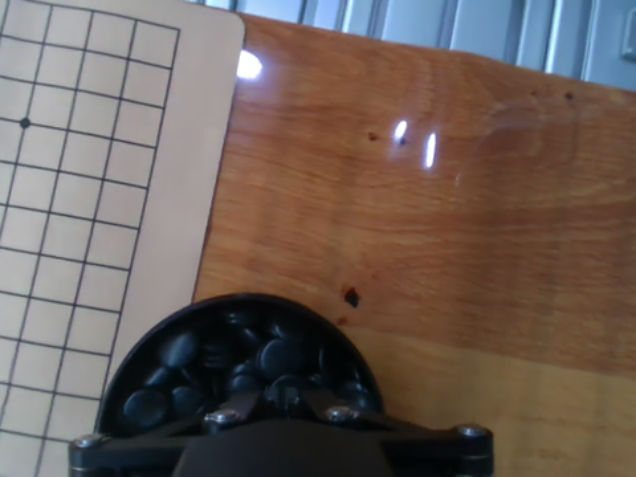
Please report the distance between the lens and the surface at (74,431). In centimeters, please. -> 31 cm.
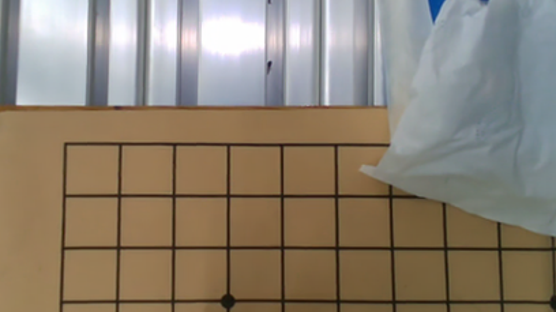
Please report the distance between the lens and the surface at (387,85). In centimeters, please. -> 28 cm.
